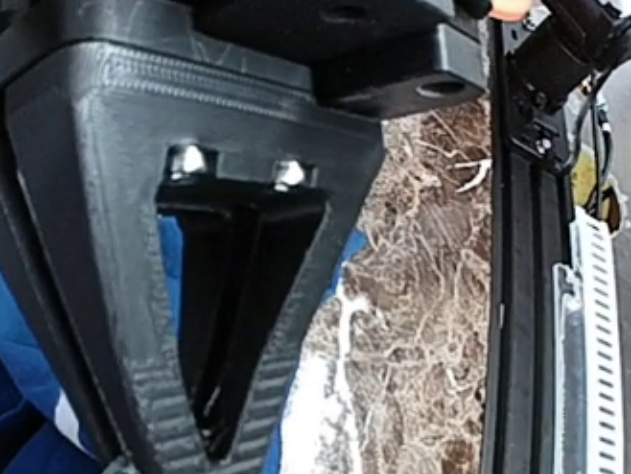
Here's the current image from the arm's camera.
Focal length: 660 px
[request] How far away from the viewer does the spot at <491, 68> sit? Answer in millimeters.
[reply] Approx. 560 millimeters
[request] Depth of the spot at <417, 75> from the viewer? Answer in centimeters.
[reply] Approx. 10 centimeters
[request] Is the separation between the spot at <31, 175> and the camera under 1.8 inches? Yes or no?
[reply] No
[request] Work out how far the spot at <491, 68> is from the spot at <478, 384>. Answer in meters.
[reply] Approx. 0.30 meters
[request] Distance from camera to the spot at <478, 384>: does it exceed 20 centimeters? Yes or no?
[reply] Yes
